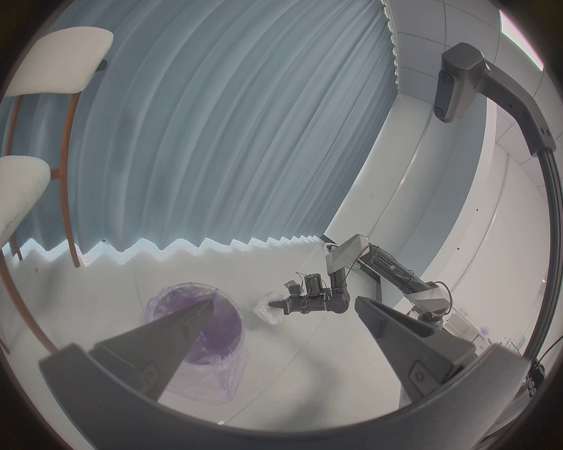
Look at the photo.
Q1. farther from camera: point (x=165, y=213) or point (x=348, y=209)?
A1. I think point (x=348, y=209).

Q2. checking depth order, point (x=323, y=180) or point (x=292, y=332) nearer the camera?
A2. Point (x=292, y=332) is nearer the lens.

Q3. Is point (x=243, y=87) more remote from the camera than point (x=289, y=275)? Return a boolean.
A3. False

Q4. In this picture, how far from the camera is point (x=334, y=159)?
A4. 141.2 cm, roughly.

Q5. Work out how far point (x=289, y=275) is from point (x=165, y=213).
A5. roughly 86.3 cm

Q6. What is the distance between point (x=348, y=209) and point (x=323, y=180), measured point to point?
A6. I'd say 85.4 cm.

